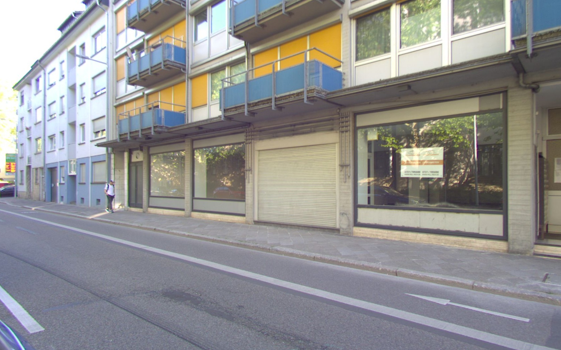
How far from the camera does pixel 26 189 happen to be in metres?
35.6

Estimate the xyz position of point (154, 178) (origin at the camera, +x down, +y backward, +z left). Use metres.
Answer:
(0.18, -17.47, 6.60)

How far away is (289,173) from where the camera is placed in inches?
428

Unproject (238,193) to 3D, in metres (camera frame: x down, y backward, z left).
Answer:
(1.18, -21.75, 2.71)

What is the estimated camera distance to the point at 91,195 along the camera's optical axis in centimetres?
2245

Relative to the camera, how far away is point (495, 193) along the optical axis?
61.6 ft

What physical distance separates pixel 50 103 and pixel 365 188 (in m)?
31.1

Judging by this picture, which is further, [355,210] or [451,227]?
[355,210]

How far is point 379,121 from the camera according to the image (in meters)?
8.74

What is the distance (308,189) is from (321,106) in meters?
2.51

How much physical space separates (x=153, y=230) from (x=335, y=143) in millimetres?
7078

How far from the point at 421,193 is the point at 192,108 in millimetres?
10191

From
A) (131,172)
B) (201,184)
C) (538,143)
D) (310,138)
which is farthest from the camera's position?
(131,172)

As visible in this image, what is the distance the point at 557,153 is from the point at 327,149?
5700 millimetres

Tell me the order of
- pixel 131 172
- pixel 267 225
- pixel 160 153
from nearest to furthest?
pixel 267 225 < pixel 160 153 < pixel 131 172

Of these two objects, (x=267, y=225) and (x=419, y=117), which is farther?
(x=267, y=225)

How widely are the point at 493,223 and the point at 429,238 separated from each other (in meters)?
1.39

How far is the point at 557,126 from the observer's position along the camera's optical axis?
8143 mm

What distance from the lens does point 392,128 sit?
916cm

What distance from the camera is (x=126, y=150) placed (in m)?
18.8

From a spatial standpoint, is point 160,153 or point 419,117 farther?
point 160,153

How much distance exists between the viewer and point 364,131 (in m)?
9.57

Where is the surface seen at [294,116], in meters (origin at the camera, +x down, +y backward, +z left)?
(-1.80, -10.57, -0.46)
